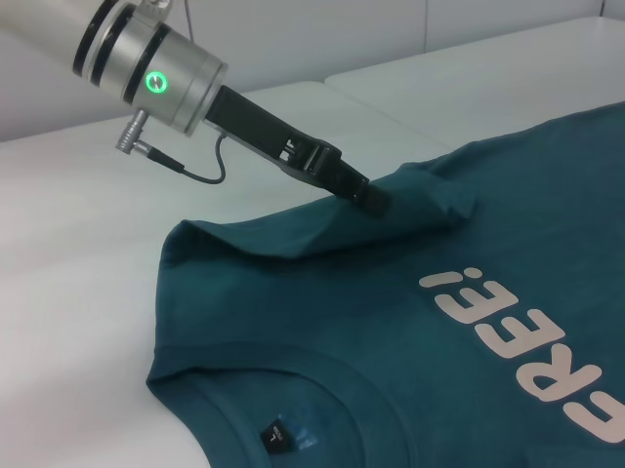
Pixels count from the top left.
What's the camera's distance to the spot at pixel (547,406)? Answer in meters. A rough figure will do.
0.35m
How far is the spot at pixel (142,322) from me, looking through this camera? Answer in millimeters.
433mm
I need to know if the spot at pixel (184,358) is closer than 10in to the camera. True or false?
false
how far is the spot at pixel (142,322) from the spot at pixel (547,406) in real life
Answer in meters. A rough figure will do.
0.28m
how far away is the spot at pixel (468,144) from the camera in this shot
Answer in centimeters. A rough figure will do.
65cm
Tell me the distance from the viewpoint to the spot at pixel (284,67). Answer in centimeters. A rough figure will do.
91cm
